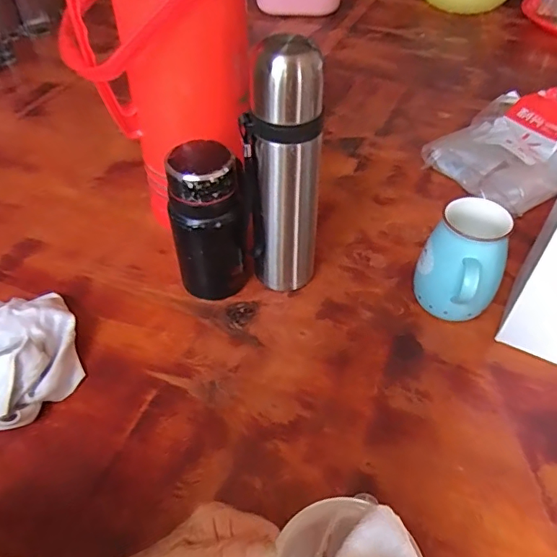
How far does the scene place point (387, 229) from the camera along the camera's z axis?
2.084ft

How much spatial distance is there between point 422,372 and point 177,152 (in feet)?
1.028

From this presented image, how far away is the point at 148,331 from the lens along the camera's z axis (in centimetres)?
52.4

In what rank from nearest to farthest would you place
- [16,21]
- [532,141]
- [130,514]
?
[130,514] → [532,141] → [16,21]

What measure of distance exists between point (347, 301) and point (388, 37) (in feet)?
2.422

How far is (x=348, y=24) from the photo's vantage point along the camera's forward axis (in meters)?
1.100

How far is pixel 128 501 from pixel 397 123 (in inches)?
26.13

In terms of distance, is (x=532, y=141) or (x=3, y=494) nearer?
(x=3, y=494)

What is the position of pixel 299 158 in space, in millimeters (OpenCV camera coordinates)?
(18, -103, 444)

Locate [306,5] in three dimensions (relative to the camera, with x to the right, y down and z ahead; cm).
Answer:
(6.2, -57.6, 110.3)

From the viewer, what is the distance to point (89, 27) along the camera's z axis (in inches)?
41.99

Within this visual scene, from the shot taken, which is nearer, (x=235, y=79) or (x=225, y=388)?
(x=225, y=388)

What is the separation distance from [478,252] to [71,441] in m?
0.405

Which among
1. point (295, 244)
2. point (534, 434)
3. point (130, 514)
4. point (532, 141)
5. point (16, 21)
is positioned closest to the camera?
point (130, 514)

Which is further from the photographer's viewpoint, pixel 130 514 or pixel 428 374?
pixel 428 374

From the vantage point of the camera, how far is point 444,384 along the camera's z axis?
477 millimetres

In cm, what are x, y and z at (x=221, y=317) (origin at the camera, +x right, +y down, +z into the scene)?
(-6.0, 4.2, 53.8)

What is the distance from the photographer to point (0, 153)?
747 millimetres

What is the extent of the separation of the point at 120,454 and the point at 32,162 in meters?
0.475

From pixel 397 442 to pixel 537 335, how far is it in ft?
0.590

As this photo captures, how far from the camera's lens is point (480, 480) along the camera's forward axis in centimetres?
41.2

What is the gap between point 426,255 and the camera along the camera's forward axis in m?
0.508

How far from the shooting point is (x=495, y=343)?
20.14 inches
